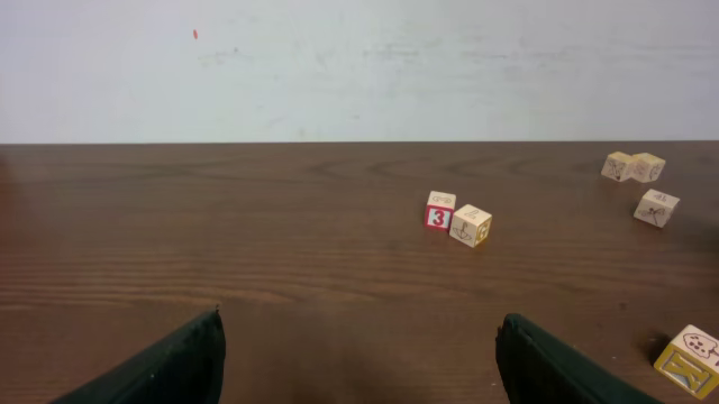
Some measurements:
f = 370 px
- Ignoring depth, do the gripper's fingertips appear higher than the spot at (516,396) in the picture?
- yes
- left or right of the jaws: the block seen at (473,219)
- right
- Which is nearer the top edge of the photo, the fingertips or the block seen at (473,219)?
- the block seen at (473,219)
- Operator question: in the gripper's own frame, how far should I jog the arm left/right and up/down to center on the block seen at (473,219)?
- right: 11.4 centimetres, down: 10.7 centimetres
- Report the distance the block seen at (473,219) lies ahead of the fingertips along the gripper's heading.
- roughly 25.7 centimetres
